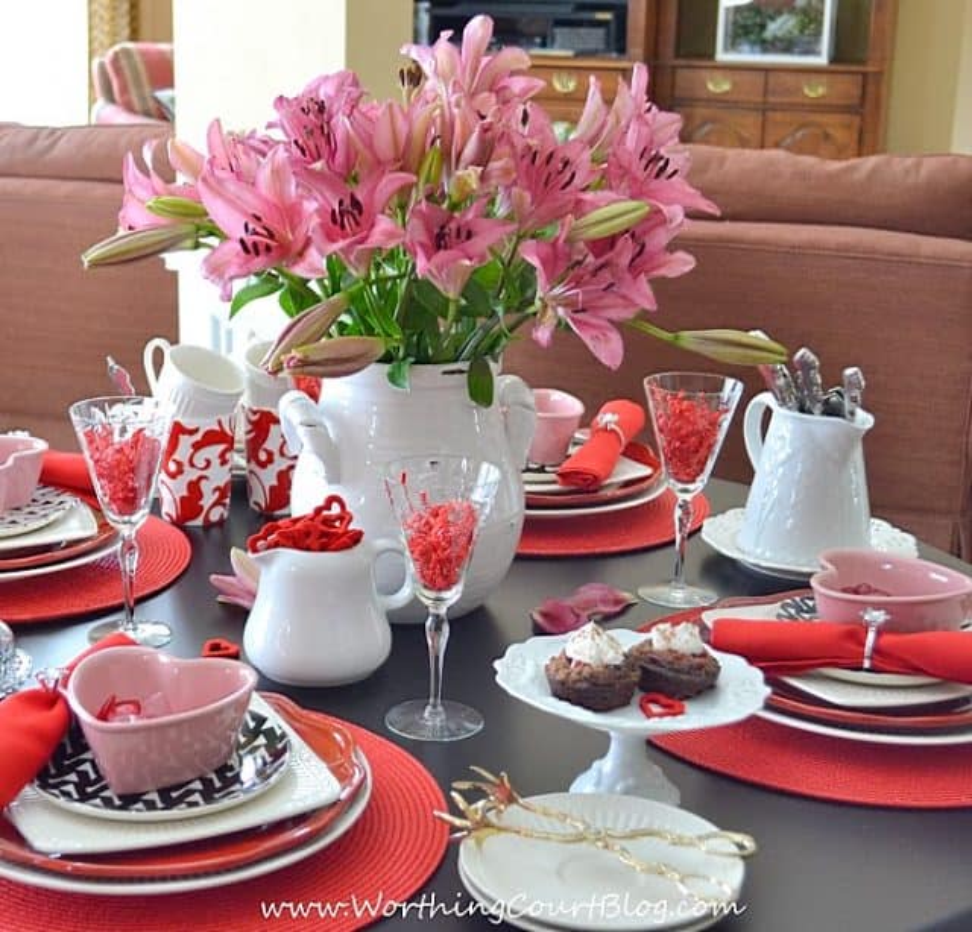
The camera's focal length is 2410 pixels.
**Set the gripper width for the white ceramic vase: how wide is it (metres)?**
0.20

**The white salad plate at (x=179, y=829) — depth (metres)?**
1.48

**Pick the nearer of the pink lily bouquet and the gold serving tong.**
gold serving tong

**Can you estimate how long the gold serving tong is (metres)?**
0.19

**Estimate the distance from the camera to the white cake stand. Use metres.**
1.55

